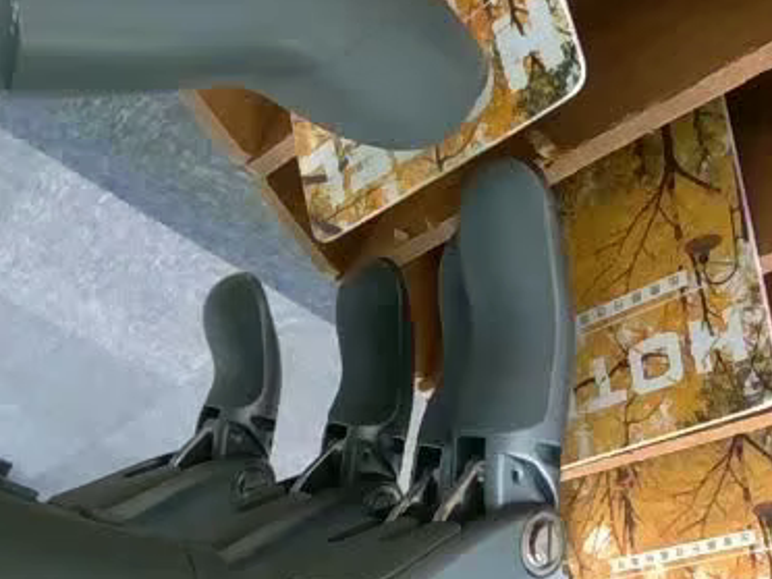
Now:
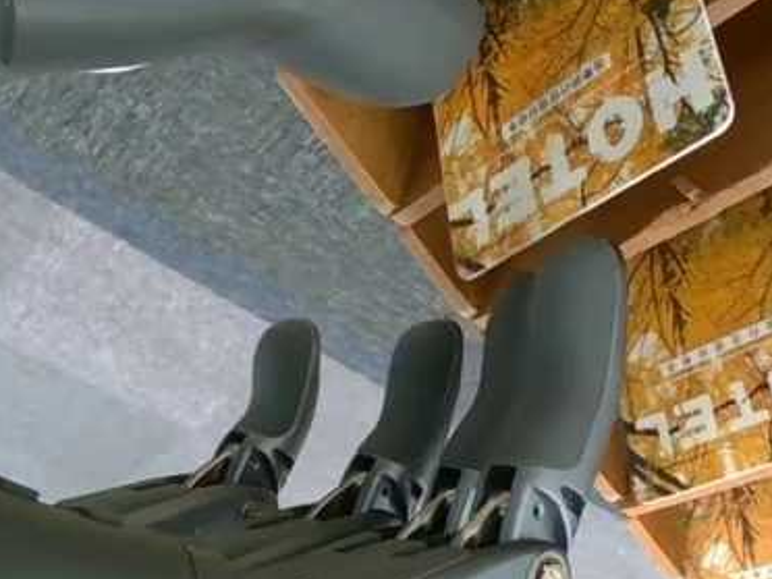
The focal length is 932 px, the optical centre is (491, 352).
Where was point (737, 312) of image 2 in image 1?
[604, 283]
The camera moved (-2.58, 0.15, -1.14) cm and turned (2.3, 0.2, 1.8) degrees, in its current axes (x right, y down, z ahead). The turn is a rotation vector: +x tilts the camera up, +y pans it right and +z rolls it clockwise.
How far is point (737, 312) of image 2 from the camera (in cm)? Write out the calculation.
In image 1: (604, 283)
Lens distortion: small
Without the rotation = (604, 283) rotated by (-2.3, -0.2, -1.8) degrees = (599, 317)
Parallax in x = 599 - 737 = -138 px
Pixels from centre = 599 - 491 = 108 px
Depth = (focal length · move right - pixels from centre · move ahead) / parallax = (932 · (-2.58) - 108 · (-1.14)) / (-138) = (-2404.56 - (-123.12)) / (-138) = -2281.44 / (-138) = 16.5 cm
